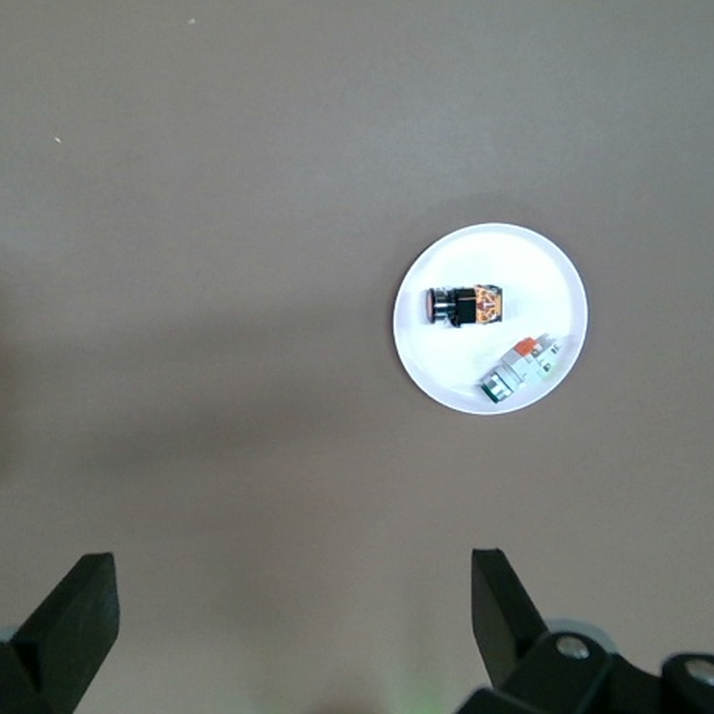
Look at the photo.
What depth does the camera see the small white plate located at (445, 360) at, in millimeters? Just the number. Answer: 597
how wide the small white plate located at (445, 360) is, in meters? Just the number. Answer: 0.187
